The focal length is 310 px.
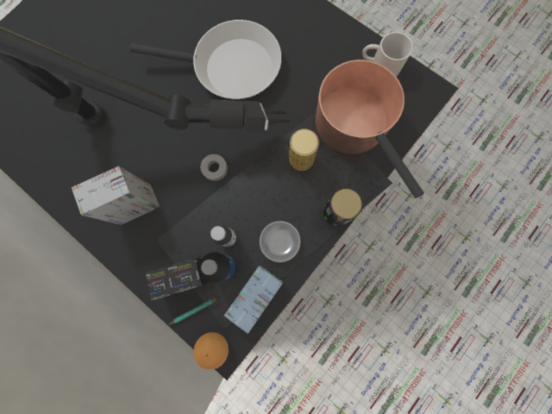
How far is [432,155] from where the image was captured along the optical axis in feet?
4.728

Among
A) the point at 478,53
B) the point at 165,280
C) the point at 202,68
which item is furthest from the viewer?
the point at 478,53

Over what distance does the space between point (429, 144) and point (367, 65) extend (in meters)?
0.851

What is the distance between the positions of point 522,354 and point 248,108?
1.476m

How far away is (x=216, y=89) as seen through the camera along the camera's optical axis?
34.20 inches

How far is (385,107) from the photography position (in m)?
0.832

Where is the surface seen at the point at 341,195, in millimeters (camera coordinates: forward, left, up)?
(673, -142, 25)

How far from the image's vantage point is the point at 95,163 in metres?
0.842

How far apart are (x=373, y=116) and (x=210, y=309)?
661mm

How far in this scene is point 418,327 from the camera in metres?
1.304

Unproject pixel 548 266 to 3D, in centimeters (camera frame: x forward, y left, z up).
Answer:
(133.5, -118.1, -25.9)

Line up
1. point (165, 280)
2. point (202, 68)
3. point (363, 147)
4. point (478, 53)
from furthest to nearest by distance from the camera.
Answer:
point (478, 53)
point (202, 68)
point (363, 147)
point (165, 280)

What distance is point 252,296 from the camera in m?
0.691

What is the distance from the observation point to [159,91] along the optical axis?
87.6cm

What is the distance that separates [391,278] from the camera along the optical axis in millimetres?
1344

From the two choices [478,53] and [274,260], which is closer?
[274,260]

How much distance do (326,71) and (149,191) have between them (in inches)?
23.11

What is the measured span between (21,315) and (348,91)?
912mm

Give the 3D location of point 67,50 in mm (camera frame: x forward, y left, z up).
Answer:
(909, 614, 461)

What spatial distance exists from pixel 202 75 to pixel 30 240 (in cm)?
66.7

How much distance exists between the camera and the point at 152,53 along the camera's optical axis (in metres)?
0.834

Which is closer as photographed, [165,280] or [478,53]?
[165,280]

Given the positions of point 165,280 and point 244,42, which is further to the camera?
point 244,42
